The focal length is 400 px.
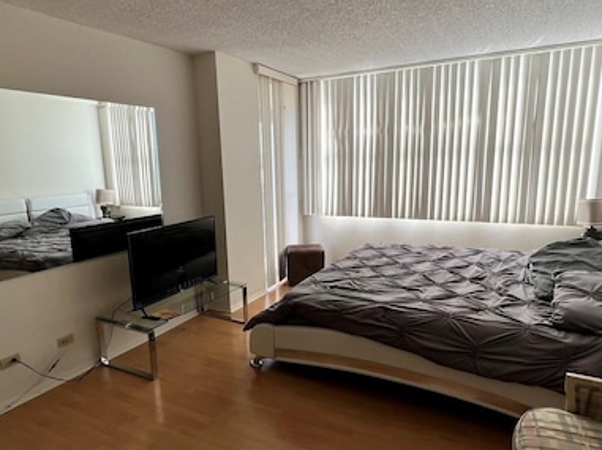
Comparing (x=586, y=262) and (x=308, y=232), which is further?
(x=308, y=232)

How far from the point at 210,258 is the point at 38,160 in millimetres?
1553

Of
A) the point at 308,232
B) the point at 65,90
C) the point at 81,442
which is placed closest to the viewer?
the point at 81,442

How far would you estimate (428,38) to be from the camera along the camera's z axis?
3.43 meters

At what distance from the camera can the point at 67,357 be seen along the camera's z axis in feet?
9.11

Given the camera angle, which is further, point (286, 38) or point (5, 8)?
point (286, 38)

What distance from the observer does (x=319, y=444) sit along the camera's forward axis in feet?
6.98

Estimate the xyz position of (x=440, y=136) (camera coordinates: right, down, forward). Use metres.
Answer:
(1.51, -0.96, 4.47)

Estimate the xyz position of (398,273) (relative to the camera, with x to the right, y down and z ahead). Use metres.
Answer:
(0.79, 0.41, 3.28)

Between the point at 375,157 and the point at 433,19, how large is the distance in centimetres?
197

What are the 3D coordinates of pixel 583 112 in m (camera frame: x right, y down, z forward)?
(2.66, -1.05, 3.90)

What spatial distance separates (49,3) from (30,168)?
989 mm

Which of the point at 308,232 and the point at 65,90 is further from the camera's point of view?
the point at 308,232

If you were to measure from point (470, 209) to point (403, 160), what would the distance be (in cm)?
91

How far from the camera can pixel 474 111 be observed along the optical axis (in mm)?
4282

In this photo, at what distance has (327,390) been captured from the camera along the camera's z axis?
2644 millimetres

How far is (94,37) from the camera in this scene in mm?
2859

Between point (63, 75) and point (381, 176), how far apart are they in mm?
3360

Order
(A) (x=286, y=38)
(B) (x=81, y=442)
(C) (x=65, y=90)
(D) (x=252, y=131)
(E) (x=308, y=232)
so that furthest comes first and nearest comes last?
(E) (x=308, y=232) → (D) (x=252, y=131) → (A) (x=286, y=38) → (C) (x=65, y=90) → (B) (x=81, y=442)

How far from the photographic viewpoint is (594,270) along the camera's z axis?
8.65 feet

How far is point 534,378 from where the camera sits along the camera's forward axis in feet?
6.81

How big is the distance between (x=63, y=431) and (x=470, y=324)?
241cm

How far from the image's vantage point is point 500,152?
13.9 feet
